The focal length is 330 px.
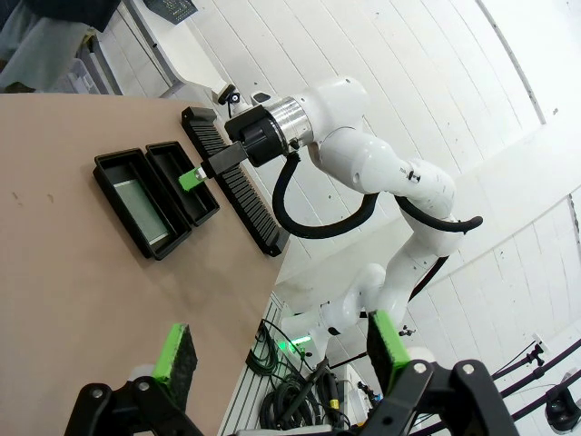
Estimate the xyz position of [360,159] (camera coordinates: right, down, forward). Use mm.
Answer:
(105, -92, 467)

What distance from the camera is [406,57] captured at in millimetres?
1727

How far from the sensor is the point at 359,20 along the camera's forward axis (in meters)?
1.719

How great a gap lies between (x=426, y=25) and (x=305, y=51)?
0.783 metres

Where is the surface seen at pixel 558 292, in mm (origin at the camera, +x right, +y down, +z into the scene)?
(2045, 537, 1841)

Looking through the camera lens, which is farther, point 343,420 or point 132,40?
point 132,40

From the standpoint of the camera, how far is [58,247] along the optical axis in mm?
333

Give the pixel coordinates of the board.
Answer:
[140,210]

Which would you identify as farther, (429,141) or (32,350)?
(429,141)

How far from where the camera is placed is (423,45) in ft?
5.529

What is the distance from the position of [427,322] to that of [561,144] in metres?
1.556

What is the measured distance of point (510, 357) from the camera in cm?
203.6

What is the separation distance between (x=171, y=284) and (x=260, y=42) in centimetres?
183.3

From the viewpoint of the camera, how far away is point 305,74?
1.868 metres

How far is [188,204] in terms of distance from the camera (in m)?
0.666

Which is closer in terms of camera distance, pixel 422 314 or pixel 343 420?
pixel 343 420

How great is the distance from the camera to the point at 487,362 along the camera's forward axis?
2.085m

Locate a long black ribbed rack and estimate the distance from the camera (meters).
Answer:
(231, 181), 0.886 meters

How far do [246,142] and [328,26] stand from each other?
172.1 cm
